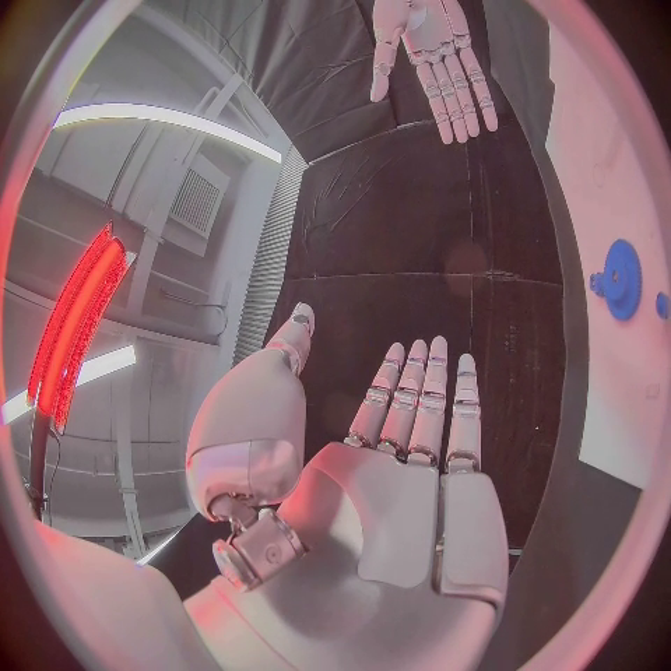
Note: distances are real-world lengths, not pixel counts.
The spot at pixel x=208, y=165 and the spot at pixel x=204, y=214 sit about 37.3 centimetres from each other.
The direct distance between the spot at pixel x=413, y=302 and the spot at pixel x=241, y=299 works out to 135.7 centimetres.
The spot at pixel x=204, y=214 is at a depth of 136.0 centimetres.
